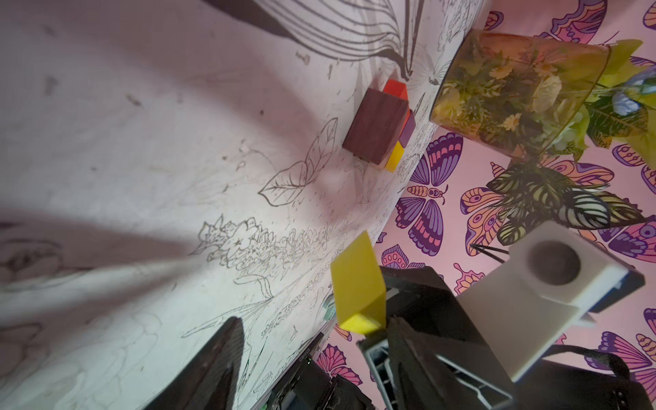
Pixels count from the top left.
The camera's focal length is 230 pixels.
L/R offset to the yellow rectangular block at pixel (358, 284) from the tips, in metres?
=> 0.017 metres to the right
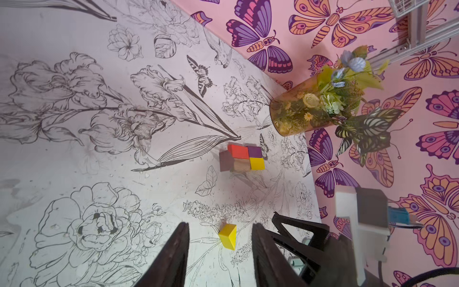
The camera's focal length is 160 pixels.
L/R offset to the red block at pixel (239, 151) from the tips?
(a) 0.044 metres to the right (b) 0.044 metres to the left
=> a
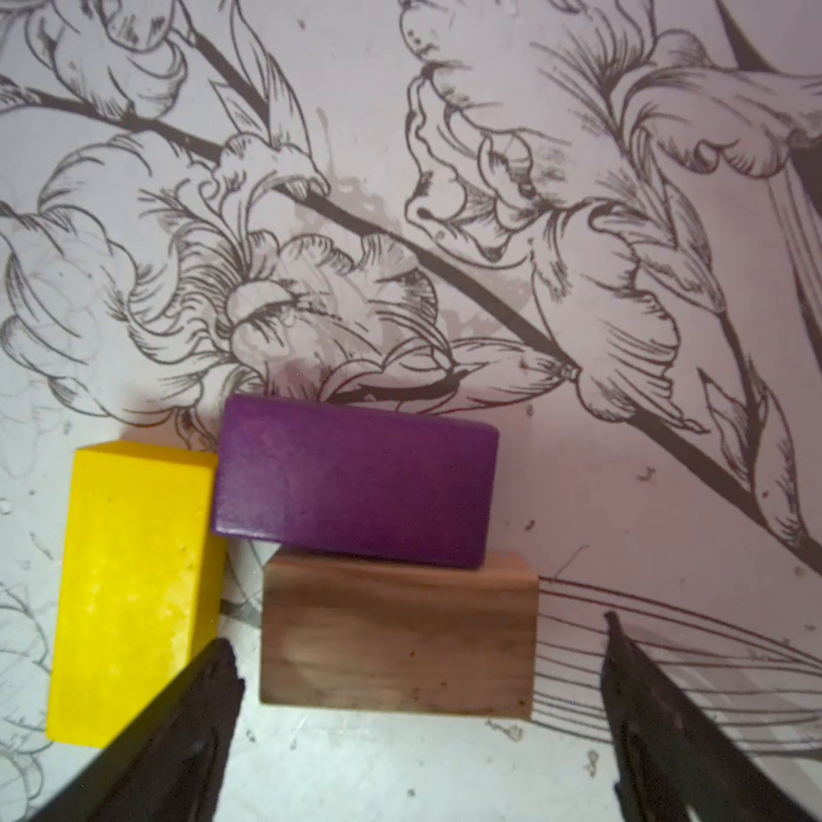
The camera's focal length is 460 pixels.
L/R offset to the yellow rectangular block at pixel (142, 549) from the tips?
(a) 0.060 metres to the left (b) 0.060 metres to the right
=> a
